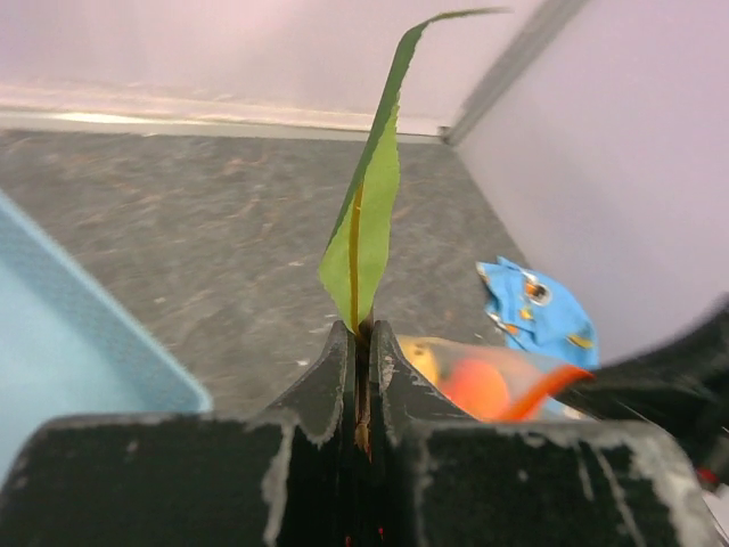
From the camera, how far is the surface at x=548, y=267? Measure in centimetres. 83.3
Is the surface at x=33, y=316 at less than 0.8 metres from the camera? Yep
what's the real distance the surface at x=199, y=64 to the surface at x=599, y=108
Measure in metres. 0.617
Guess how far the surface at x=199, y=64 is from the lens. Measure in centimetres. 54.7
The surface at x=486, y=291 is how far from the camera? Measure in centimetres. 71.7
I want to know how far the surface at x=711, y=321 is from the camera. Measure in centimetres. 24.8
